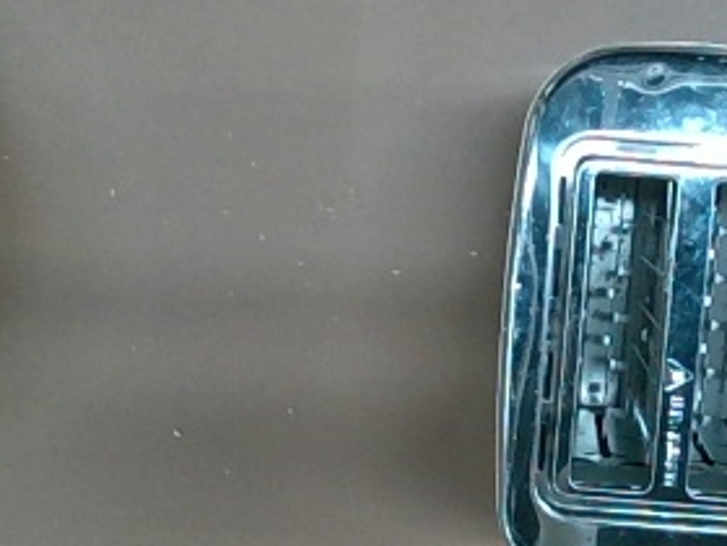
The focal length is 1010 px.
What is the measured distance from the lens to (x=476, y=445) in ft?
2.05

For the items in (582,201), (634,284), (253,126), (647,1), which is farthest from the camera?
(253,126)

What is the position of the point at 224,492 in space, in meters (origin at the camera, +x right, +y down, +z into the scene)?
(-0.084, 0.138, 0.656)

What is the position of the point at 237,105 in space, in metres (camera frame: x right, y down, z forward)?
(-0.074, -0.102, 0.629)

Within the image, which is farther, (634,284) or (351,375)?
(351,375)

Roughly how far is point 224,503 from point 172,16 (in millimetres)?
302

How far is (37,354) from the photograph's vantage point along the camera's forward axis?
2.192 ft

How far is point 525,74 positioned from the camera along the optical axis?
59.4cm

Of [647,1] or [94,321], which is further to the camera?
[94,321]

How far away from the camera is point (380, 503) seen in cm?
63.9

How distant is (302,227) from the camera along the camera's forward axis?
24.80 inches

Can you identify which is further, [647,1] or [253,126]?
[253,126]

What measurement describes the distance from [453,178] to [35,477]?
1.068 ft

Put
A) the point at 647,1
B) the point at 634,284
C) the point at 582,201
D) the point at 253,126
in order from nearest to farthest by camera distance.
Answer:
the point at 582,201 → the point at 634,284 → the point at 647,1 → the point at 253,126

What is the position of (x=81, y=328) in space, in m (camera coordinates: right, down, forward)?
(-0.171, 0.035, 0.662)

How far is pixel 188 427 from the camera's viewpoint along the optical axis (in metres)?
0.66

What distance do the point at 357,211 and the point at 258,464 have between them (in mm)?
171

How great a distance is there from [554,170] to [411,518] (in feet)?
0.97

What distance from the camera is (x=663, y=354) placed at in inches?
16.77

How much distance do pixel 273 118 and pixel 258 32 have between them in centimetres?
5.2

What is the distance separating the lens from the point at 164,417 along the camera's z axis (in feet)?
2.16

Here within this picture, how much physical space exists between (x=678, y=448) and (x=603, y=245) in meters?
0.11

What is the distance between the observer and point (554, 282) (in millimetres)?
431
